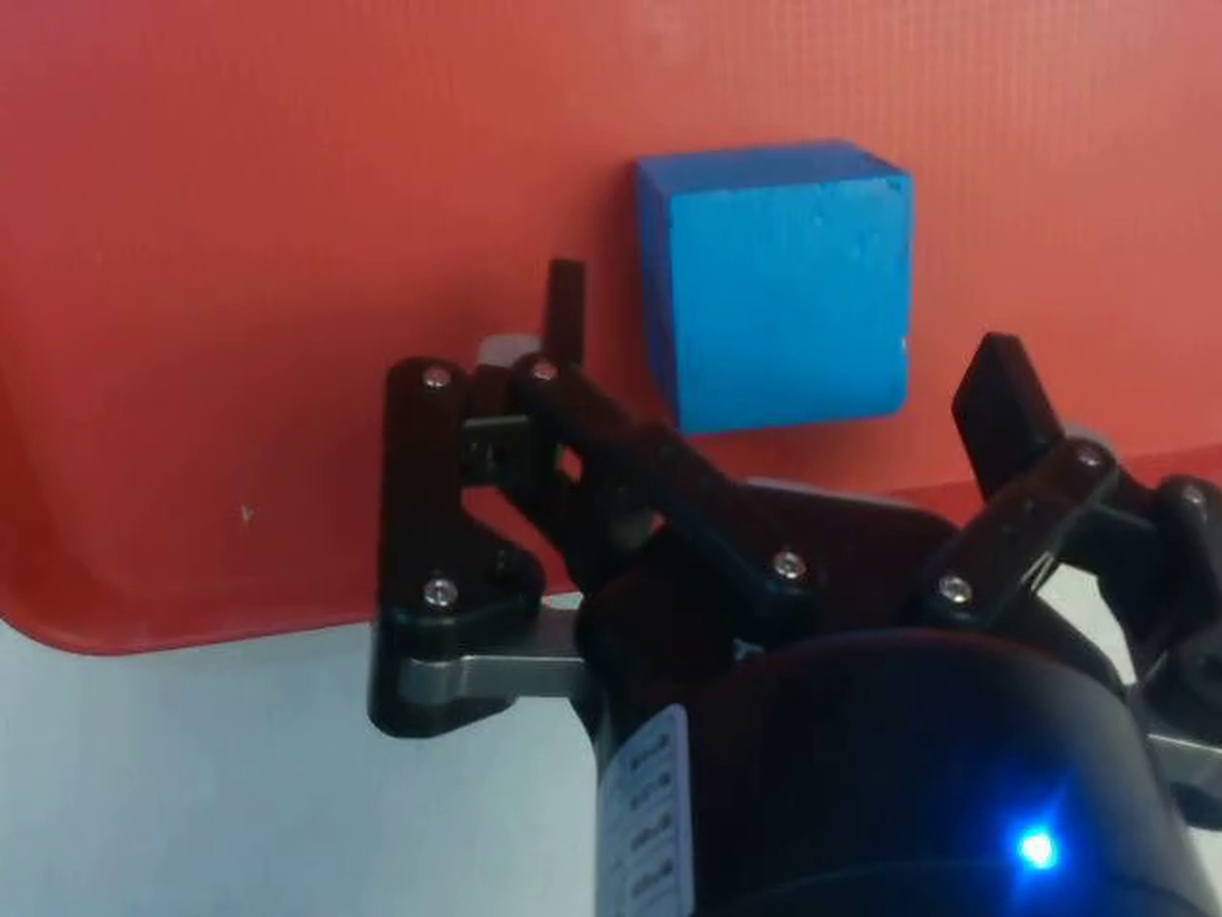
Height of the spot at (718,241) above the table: 5.1 centimeters
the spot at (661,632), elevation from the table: 15.5 centimeters
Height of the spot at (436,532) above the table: 13.4 centimeters
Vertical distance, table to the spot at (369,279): 0.0 centimeters
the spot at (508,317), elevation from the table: 0.0 centimeters
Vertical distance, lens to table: 27.8 centimeters
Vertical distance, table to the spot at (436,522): 13.2 centimeters
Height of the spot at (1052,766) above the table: 19.1 centimeters
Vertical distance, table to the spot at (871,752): 18.9 centimeters
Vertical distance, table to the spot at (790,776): 18.9 centimeters
